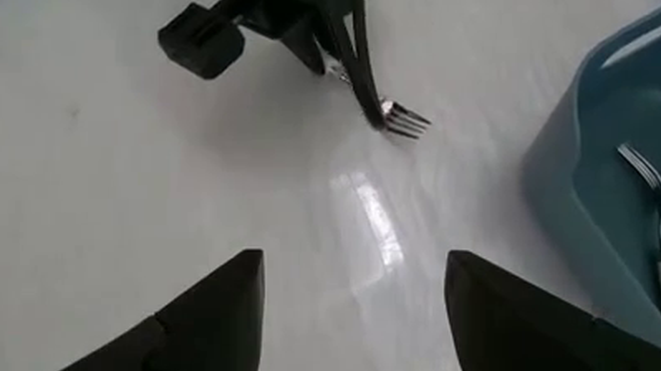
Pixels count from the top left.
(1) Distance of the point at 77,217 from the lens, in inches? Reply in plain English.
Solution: Depth: 14 inches.
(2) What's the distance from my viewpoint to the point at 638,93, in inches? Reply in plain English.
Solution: It's about 16 inches away.
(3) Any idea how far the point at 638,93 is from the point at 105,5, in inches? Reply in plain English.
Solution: It's about 16 inches.
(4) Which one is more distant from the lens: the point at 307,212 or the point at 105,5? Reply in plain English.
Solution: The more distant is the point at 105,5.
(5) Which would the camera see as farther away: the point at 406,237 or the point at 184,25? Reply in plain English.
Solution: The point at 406,237 is more distant.
